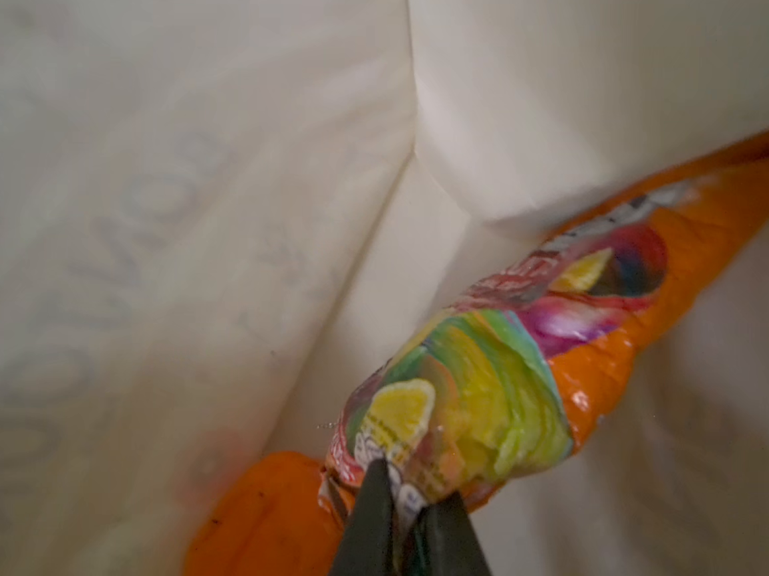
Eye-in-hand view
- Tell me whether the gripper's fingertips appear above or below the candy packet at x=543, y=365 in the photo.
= below
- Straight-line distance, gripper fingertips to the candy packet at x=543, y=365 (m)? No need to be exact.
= 0.04
